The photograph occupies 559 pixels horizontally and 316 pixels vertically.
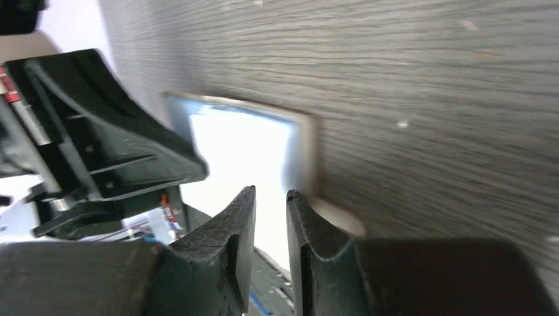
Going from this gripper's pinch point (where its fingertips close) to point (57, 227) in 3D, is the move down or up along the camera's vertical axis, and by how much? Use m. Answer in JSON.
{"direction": "down", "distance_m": 0.059}

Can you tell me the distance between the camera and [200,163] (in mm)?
197

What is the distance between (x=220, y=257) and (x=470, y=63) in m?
0.081

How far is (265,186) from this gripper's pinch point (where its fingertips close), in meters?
0.020

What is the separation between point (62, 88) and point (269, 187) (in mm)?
140

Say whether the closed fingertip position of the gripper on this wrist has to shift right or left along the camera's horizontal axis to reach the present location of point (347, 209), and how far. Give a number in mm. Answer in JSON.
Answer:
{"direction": "right", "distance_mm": 35}

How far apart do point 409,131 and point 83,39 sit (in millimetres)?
653

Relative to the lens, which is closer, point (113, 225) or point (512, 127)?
point (512, 127)

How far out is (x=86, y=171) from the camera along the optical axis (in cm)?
19.2

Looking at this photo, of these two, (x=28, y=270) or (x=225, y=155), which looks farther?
(x=225, y=155)

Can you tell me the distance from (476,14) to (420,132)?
0.035m

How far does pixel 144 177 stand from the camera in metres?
0.206

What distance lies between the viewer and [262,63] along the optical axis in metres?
0.152

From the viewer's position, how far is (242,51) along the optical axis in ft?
0.539

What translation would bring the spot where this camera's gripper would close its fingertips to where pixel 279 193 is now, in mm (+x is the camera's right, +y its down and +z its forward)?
(5, 0, 12)

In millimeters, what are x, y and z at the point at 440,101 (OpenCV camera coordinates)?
(49, -18, 84)

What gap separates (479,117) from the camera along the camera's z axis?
0.077 meters

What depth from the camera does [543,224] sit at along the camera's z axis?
0.072m

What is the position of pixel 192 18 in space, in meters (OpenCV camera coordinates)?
(-0.061, -0.104, 0.207)

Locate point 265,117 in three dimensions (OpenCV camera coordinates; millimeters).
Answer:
(-6, -23, 151)

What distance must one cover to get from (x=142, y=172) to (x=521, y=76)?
0.684 feet

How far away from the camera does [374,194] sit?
0.377ft

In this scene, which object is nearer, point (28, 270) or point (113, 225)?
point (28, 270)

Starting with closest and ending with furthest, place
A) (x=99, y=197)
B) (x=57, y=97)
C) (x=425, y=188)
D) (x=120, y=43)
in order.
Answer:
(x=425, y=188) → (x=57, y=97) → (x=99, y=197) → (x=120, y=43)

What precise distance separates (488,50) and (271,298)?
0.220 metres

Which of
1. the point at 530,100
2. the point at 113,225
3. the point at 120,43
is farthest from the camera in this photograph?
the point at 120,43

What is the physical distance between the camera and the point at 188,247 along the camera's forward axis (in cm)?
7.3
